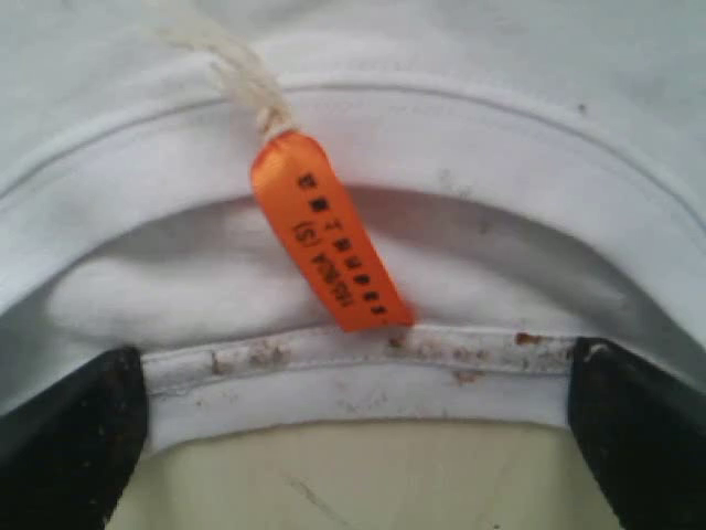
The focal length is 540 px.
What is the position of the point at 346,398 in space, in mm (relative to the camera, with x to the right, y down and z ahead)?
(-1, 33, 114)

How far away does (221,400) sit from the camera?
0.11m

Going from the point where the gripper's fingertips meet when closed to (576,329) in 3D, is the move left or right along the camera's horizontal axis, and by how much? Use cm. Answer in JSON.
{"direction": "right", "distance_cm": 4.3}

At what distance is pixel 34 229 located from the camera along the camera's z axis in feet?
0.29

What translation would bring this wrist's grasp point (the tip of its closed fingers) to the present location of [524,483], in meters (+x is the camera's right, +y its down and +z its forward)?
(0.038, 0.023, 0.006)

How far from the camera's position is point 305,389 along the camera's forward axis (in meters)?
0.11

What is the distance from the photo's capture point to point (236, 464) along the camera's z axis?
12.2 centimetres

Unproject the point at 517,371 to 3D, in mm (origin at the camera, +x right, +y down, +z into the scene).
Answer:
(33, 26, 109)

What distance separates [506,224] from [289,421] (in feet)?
0.20

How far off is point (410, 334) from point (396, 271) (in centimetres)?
1.6

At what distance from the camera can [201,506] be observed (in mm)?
125

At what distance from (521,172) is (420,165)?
1.6cm

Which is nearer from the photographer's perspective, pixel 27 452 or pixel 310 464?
pixel 27 452

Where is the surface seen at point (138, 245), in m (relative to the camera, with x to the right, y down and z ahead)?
(-0.037, 0.001, 0.095)

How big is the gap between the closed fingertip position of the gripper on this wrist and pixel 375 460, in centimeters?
1.8

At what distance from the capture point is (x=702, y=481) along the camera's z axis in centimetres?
7.9

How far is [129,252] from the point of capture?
0.312ft

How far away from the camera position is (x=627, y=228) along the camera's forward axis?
3.59 inches

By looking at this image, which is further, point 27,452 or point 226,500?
point 226,500

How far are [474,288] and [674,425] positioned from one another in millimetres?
37

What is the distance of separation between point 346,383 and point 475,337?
2.8 cm

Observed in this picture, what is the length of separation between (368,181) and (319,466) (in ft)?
0.23

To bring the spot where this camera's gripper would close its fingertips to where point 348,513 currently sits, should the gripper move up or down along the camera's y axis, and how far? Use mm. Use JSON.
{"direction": "down", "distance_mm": 31}

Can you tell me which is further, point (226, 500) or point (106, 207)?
point (226, 500)

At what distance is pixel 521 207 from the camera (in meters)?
0.09
